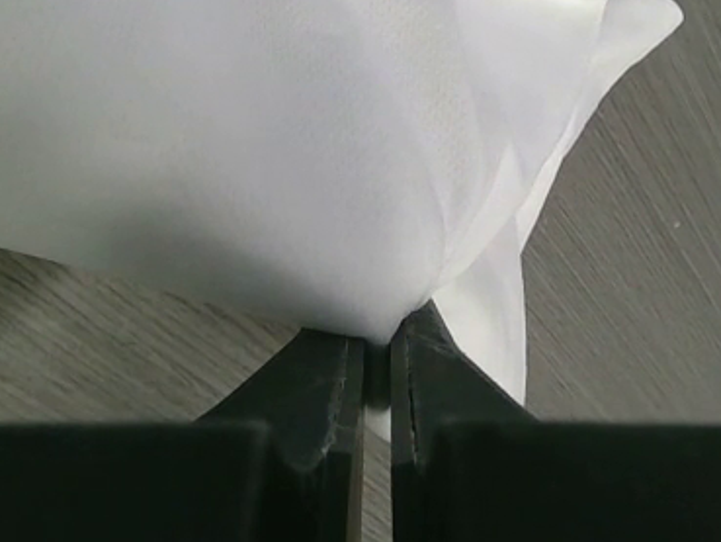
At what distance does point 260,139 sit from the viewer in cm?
12.6

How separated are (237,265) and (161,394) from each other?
0.100 meters

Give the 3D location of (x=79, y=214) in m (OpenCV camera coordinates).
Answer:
(-0.048, -0.010, 0.131)

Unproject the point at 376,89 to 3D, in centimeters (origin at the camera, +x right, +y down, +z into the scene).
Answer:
(0.3, -3.1, 12.9)

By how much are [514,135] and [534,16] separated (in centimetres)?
3.4

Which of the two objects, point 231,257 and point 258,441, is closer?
point 258,441

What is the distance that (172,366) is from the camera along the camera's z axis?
21.5 centimetres

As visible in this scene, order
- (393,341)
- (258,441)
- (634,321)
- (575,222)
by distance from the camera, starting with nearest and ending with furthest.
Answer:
1. (258,441)
2. (393,341)
3. (575,222)
4. (634,321)

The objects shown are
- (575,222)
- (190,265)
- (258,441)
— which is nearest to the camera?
(258,441)

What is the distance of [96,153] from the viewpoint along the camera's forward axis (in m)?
0.126

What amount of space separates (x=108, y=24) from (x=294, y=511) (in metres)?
0.101

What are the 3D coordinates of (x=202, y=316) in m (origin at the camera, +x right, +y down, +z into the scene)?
(-0.044, 0.012, 0.217)

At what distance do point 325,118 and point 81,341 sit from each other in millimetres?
106

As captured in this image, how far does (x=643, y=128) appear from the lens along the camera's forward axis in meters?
0.315

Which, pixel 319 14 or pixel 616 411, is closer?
pixel 319 14

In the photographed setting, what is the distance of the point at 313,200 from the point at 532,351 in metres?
0.196

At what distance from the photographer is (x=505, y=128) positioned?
0.191 meters

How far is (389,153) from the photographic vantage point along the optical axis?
12.9 cm

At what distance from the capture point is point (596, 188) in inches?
12.00

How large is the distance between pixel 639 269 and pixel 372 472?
0.249 metres

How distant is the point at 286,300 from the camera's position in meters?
0.121

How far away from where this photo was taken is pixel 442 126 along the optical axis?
0.449 feet

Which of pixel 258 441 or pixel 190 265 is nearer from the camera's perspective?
pixel 258 441
